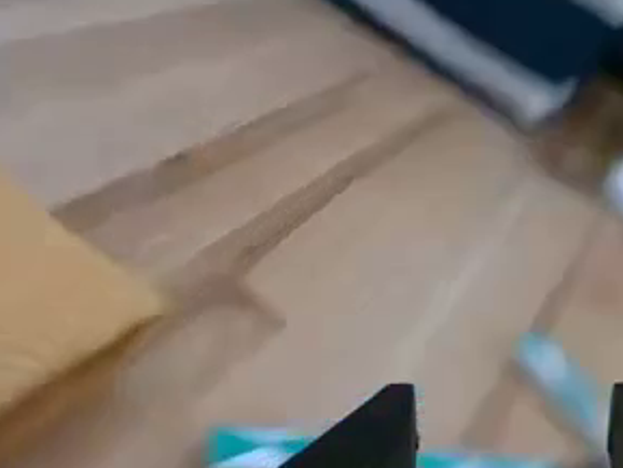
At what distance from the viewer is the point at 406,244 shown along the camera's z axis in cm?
30.8

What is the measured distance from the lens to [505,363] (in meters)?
0.272

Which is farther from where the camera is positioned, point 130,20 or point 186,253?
point 130,20

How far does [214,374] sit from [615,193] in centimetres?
30.5

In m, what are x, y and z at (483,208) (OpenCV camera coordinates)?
(0.089, -0.013, 0.352)

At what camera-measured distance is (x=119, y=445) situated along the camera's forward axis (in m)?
0.199

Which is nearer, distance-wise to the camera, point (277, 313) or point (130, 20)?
point (277, 313)

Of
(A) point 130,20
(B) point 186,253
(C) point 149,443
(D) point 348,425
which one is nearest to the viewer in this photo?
(D) point 348,425

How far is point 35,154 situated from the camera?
27.4 centimetres

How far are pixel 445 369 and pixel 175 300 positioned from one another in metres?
0.101

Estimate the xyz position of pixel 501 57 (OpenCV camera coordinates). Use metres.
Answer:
(0.129, -0.120, 0.469)

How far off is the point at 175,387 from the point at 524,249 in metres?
0.193

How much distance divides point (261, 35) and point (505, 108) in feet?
0.565

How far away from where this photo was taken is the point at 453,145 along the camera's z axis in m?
0.391

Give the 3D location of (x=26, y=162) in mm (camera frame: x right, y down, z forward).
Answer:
(-98, -24, 269)

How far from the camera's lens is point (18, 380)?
0.169 metres

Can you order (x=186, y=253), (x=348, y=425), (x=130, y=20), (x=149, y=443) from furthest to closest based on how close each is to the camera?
1. (x=130, y=20)
2. (x=186, y=253)
3. (x=149, y=443)
4. (x=348, y=425)

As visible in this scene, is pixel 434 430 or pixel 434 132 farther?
pixel 434 132

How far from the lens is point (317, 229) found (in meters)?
0.294

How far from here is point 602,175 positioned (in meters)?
0.437

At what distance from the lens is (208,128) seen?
0.321 metres

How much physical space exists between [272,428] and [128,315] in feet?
0.181

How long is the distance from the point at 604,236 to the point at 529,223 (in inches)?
2.15
